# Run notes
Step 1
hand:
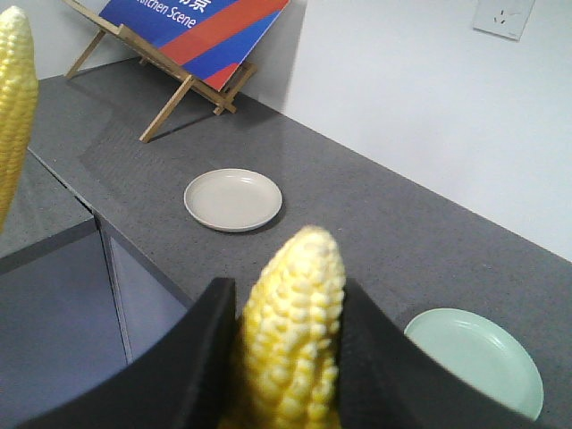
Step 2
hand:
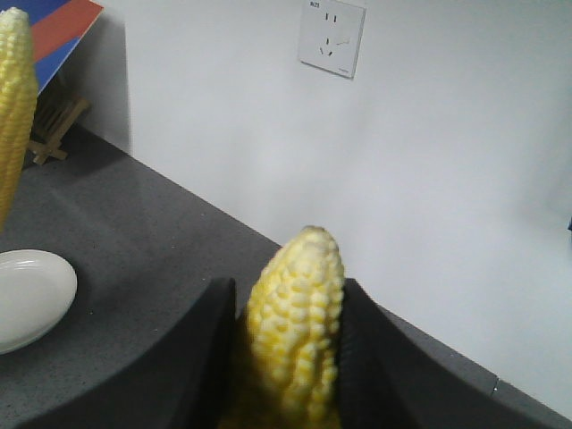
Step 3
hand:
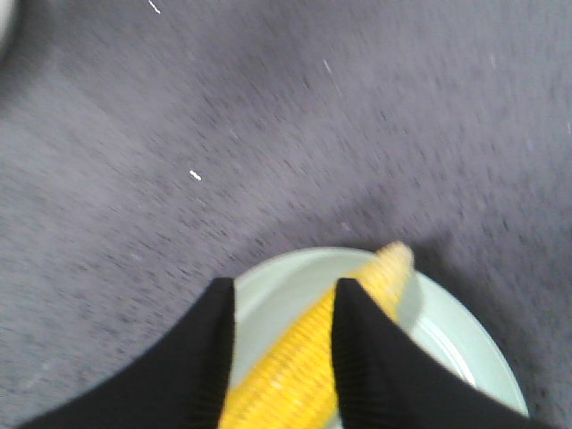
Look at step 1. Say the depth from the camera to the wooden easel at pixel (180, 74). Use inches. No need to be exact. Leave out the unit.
40
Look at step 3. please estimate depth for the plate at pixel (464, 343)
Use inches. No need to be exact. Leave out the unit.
9
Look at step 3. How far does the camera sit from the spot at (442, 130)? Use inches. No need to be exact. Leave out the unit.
11
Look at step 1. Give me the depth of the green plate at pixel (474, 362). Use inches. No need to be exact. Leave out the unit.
25
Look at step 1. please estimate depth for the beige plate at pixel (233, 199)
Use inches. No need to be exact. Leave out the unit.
35
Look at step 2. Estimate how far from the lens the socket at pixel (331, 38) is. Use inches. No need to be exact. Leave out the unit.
23
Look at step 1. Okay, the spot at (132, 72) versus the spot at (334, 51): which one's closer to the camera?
spot at (334, 51)
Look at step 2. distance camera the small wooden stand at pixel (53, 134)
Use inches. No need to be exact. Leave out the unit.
38
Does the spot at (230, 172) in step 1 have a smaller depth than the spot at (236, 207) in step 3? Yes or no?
no
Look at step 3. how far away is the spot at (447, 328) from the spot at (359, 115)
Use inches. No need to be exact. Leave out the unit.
6
